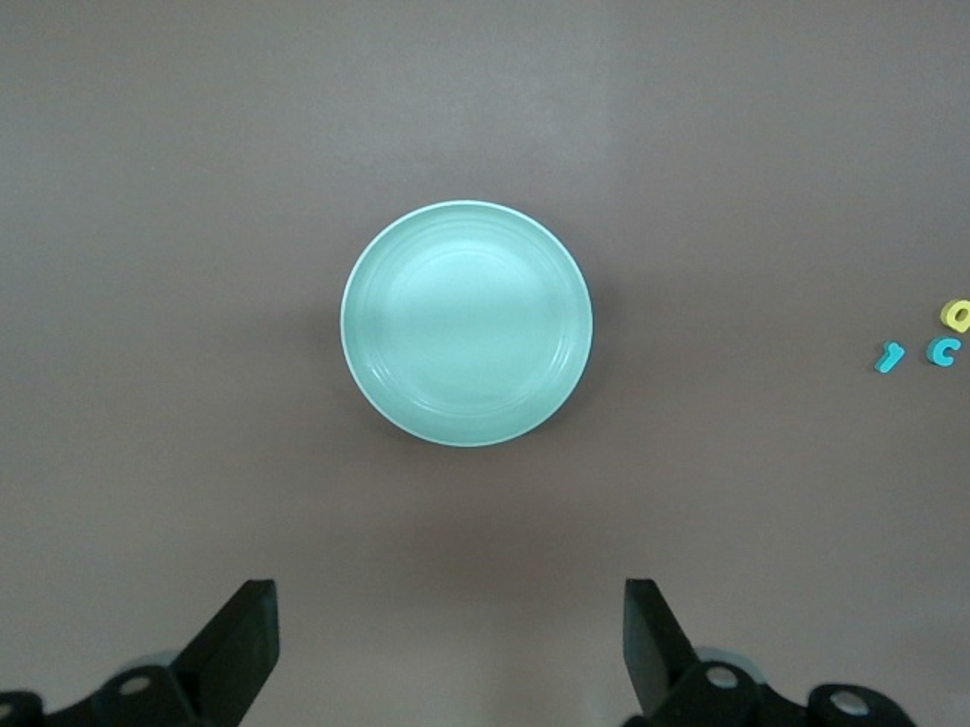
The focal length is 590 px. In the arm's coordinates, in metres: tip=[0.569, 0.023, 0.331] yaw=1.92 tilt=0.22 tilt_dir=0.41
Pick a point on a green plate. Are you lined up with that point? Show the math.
Green plate: pixel (466, 311)
Spot straight below the gripper: (470, 322)
Error right in the image ≈ -0.003 m
Error up in the image ≈ 0.010 m
Image right, in the arm's axes = (cos(yaw), sin(yaw)) = (cos(1.92), sin(1.92)) = (-0.342, 0.940)
Image up, in the arm's axes = (-sin(yaw), cos(yaw)) = (-0.940, -0.342)
Move = error right · image right + error up · image up = -0.003 · (-0.342, 0.940) + 0.010 · (-0.940, -0.342) = (-0.008, -0.006) m
New position = tip + move = (0.569, 0.023) + (-0.008, -0.006) = (0.561, 0.017) m
Distance to move = √((-0.008)² + (-0.006)²) = 0.010 m
Lined up (within 0.02 m)? 0.010 < 0.02, so yes
